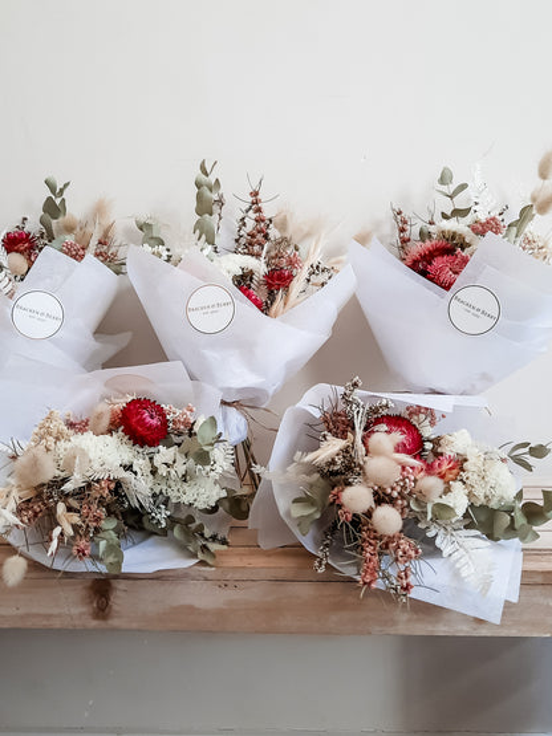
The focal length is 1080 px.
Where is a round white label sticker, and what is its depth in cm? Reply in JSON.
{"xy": [37, 314], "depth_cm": 106.2}
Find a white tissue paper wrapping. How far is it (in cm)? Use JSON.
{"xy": [430, 572], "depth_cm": 97.6}
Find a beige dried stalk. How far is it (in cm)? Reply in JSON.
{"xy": [297, 283], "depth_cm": 106.7}
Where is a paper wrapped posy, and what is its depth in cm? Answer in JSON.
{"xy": [361, 504], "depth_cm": 92.4}
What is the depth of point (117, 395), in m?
1.058
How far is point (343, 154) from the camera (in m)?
1.198
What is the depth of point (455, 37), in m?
1.183
